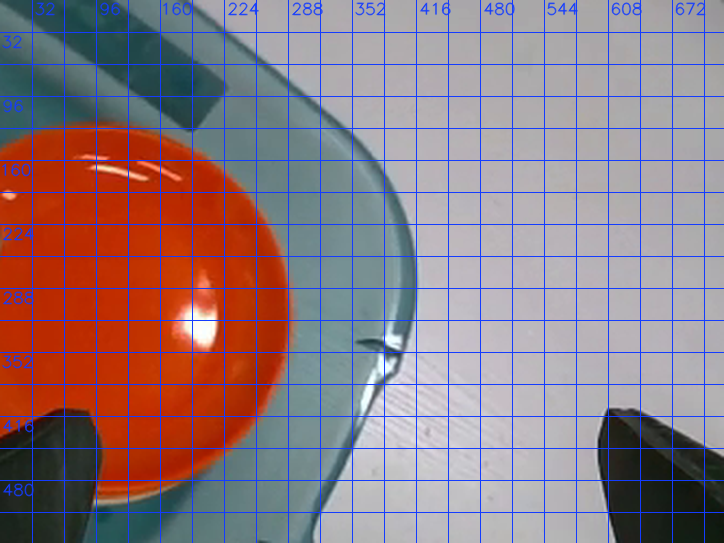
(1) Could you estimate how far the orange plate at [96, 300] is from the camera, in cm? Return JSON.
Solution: {"value_cm": 35.6}
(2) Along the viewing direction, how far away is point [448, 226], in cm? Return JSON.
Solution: {"value_cm": 50.1}
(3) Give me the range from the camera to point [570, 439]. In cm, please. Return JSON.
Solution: {"value_cm": 51.6}
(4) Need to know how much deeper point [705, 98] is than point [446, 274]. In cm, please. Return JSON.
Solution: {"value_cm": 13.9}
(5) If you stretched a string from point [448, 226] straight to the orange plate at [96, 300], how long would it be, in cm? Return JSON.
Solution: {"value_cm": 22.0}
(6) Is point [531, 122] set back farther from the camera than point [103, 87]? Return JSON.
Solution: {"value": true}
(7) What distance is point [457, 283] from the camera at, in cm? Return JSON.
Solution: {"value_cm": 49.7}
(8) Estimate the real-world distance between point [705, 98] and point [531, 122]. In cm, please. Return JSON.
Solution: {"value_cm": 17.4}
